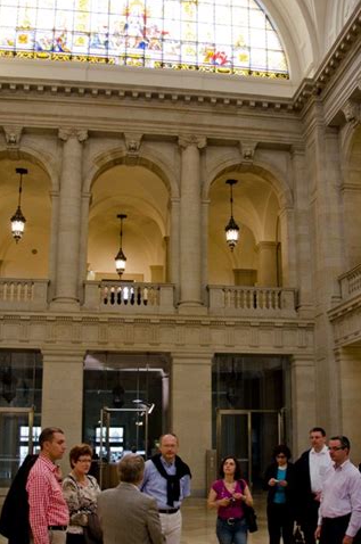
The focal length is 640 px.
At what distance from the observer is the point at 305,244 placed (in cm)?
2128

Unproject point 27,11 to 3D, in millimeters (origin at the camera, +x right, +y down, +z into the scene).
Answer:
(-5236, -8912, 22692)

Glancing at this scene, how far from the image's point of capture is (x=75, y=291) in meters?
20.0

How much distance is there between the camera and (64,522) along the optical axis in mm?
5168

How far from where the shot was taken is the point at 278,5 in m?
23.5

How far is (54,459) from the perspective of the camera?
5.36 metres

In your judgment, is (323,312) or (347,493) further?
(323,312)

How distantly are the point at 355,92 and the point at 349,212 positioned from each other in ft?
11.8

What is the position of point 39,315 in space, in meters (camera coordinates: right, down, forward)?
(-4.32, 1.35, 19.57)

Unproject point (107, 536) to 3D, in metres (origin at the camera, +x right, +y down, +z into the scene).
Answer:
(-0.52, 1.90, 4.48)

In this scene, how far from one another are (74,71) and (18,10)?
305 cm

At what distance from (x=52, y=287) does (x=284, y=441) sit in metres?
8.93

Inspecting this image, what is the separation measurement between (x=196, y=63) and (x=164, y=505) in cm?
1908

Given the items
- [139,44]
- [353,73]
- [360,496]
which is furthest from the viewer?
[139,44]

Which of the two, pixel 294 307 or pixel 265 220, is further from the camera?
pixel 265 220

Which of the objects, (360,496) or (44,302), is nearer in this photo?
(360,496)

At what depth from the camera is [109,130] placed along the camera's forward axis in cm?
2136

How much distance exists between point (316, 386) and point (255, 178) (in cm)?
963

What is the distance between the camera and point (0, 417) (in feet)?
64.9

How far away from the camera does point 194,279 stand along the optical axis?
2043cm

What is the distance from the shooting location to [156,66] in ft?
74.1

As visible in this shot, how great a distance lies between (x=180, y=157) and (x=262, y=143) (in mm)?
2863

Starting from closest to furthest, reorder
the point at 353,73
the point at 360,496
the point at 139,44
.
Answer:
the point at 360,496
the point at 353,73
the point at 139,44
